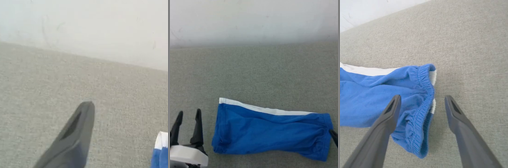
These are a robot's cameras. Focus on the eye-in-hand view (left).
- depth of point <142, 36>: 531 mm
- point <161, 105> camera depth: 307 mm
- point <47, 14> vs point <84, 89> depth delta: 224 mm
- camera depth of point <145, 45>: 541 mm
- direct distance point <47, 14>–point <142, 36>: 223 mm
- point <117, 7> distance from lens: 507 mm
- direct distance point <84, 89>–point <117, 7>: 263 mm
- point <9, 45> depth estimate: 442 mm
